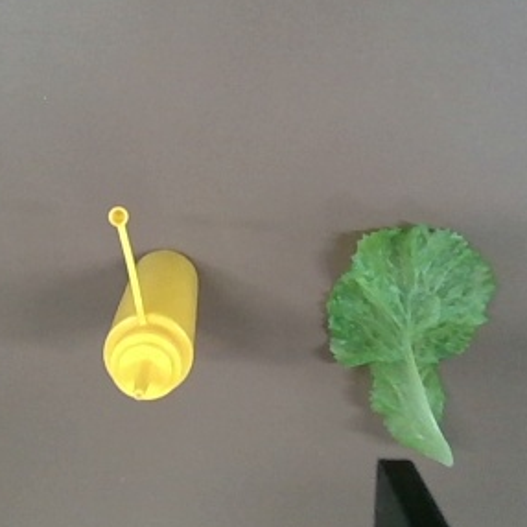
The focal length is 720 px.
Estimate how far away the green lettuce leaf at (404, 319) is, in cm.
51.8
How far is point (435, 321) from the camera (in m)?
0.504
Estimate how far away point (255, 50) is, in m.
0.482
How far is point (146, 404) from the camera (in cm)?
53.6
